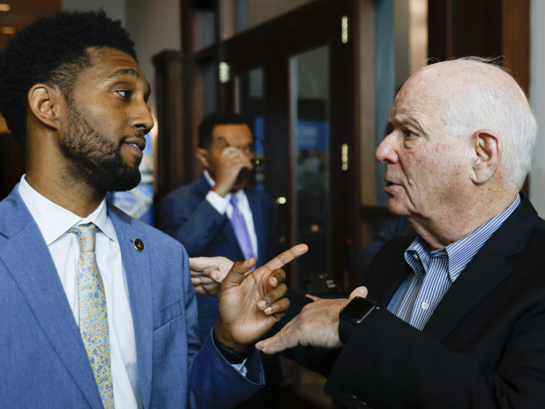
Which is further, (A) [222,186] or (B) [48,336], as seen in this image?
(A) [222,186]

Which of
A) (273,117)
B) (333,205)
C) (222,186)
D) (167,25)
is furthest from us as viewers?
(167,25)

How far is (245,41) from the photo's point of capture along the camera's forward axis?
385 centimetres

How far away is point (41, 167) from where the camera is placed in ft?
3.68

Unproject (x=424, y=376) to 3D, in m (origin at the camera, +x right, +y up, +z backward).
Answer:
(0.28, -0.32, -0.93)

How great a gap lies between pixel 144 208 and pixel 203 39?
1736 mm

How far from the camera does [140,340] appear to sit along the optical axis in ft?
3.62

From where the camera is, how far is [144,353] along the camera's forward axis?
1.10m

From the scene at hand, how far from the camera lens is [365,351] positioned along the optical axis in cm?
99

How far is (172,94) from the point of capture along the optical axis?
472cm

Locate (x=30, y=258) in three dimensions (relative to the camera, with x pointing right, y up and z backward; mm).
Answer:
(-485, -108, -1012)

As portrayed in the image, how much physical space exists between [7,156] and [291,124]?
2494 millimetres

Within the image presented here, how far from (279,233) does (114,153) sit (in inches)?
85.3

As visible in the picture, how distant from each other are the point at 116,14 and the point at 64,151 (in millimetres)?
5596

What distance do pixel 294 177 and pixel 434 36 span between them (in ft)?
4.77

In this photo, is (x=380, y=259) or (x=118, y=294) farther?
(x=380, y=259)

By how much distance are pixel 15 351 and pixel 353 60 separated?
7.67 ft

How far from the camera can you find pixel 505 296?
1.03m

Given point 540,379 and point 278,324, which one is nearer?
point 540,379

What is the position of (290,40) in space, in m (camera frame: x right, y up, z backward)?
(0.12, 1.09, -3.36)

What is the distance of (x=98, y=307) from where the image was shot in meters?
1.07

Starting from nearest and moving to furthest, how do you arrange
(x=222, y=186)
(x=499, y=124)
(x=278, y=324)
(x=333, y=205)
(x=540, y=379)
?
(x=540, y=379) → (x=499, y=124) → (x=278, y=324) → (x=222, y=186) → (x=333, y=205)

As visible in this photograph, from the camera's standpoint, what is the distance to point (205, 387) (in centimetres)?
121
